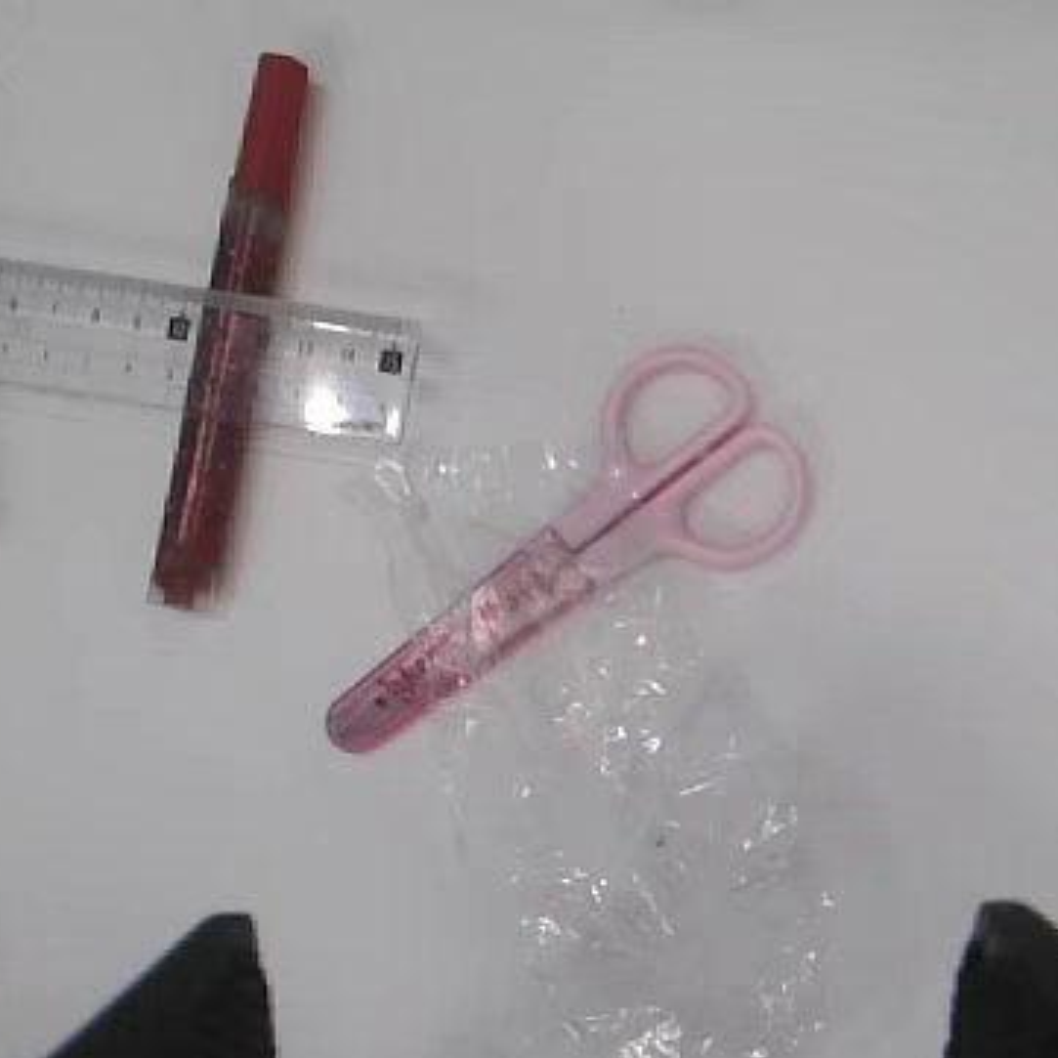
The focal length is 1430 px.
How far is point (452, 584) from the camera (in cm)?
32.9
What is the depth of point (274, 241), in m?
0.333
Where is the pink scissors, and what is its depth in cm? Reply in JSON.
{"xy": [631, 520], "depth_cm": 32.3}
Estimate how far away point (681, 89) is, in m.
0.333
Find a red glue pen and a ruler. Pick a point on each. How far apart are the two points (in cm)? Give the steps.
Red glue pen: pixel (215, 426), depth ~ 32.6 cm
Ruler: pixel (86, 335), depth ~ 32.9 cm
Gap across the image ~ 3.7 cm
Depth gap = 32.9 - 32.6 = 0.3 cm
Straight-line distance = sqrt(gap across the image**2 + depth gap**2) = sqrt(3.7**2 + 0.3**2) = 3.7 cm
